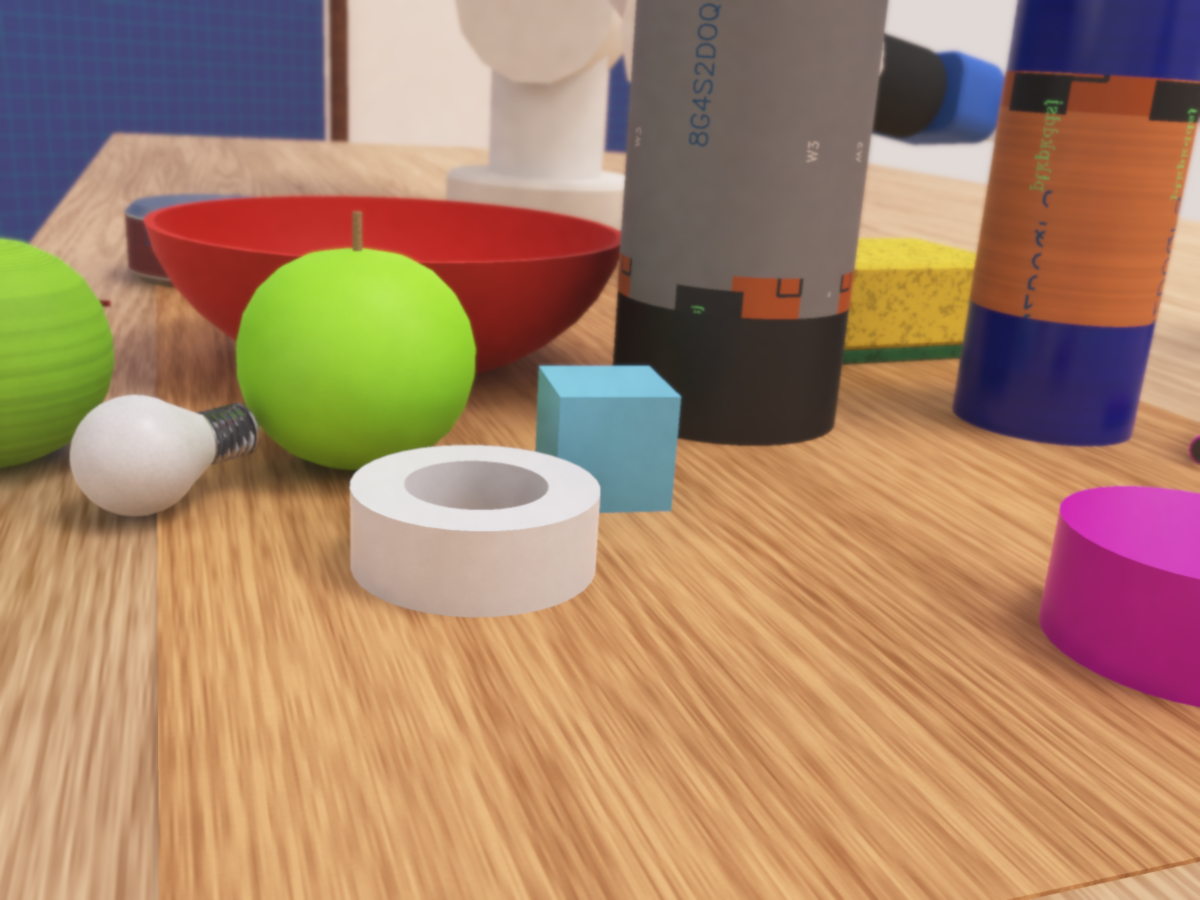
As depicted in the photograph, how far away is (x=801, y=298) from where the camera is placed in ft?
1.150

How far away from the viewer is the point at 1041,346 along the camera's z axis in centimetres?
37.6

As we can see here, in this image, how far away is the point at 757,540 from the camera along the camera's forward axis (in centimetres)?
28.8

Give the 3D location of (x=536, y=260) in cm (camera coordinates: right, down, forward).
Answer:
(-2.0, -5.9, 36.5)

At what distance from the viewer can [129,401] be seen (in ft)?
0.888

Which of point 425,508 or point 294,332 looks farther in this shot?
point 294,332

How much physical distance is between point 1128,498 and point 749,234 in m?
0.133

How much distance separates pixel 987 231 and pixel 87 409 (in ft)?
0.924

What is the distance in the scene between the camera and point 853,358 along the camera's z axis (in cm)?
47.3

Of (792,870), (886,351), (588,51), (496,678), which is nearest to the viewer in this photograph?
(792,870)

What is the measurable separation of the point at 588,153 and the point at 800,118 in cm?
48.8

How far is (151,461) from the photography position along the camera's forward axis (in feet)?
0.872

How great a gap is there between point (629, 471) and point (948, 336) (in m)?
0.242

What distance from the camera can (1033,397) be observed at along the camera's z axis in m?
0.381

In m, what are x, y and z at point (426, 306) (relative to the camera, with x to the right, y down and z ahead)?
(-0.044, -0.037, 0.298)

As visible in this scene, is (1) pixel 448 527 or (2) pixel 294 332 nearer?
(1) pixel 448 527

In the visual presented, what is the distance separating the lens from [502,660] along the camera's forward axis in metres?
0.223
